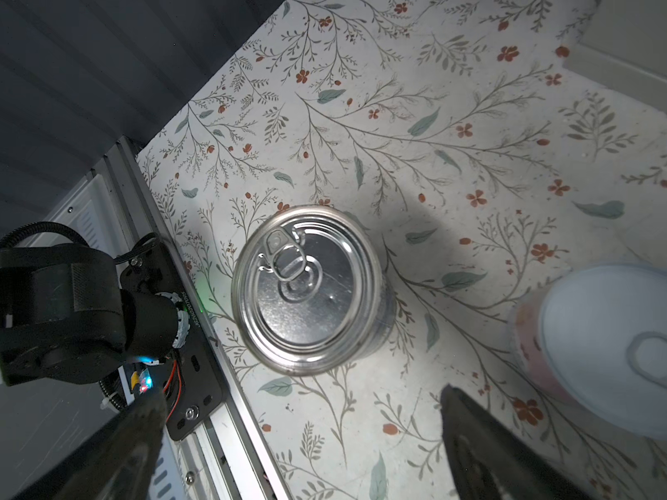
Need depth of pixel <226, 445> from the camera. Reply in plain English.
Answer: It's about 9.7 inches away.
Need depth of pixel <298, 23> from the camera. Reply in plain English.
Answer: It's about 14.1 inches away.
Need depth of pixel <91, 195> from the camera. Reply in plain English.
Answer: It's about 15.4 inches away.
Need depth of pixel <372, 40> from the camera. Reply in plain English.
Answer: It's about 12.5 inches away.
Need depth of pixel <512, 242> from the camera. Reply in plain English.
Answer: It's about 9.1 inches away.
